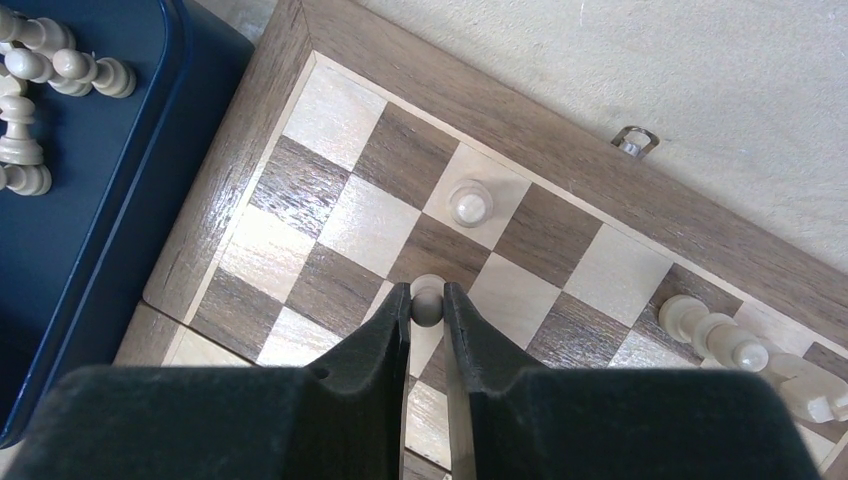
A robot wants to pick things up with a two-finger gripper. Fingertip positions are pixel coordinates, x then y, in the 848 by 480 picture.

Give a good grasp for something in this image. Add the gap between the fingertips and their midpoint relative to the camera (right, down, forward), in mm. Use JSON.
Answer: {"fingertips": [[108, 142], [113, 6]], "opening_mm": 56, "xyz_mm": [-137, -73, 183]}

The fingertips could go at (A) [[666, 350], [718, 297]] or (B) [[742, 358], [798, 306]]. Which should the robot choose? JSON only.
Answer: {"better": "A", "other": "slips"}

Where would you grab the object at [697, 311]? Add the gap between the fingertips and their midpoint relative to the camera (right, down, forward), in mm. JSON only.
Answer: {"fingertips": [[641, 260], [741, 381]], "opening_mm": 58, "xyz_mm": [92, 26, 152]}

